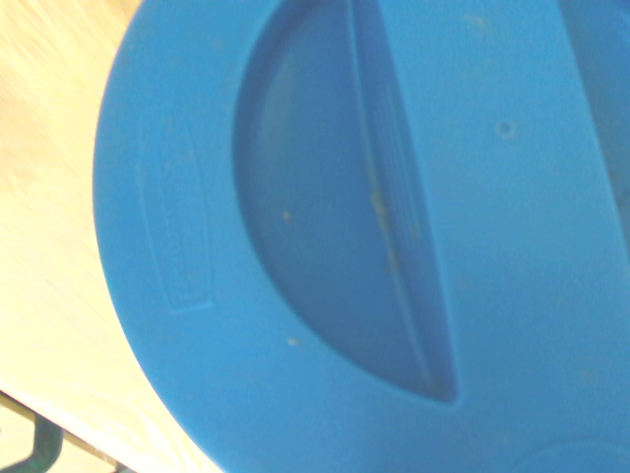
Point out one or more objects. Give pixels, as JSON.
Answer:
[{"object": "blue lid", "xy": [374, 236]}]

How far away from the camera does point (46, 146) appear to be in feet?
1.011

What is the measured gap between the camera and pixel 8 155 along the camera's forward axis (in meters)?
0.306

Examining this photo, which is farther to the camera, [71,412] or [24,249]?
[71,412]

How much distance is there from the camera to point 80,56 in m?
0.286

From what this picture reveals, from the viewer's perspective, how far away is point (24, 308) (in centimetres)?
37.0

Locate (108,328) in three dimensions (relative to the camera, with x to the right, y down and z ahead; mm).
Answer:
(-138, 65, 400)

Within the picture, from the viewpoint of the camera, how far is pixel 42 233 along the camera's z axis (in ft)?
1.115

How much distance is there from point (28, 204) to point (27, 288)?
0.062 m

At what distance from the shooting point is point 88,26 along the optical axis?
0.914 ft

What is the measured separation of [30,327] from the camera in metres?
0.380

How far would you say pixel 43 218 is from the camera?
1.096ft

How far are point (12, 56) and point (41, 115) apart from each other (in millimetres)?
31

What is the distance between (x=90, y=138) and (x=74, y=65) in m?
0.040

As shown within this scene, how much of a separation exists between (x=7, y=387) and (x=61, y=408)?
0.144ft

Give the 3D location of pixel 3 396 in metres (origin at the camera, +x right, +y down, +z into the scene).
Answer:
(-0.213, 0.113, 0.410)
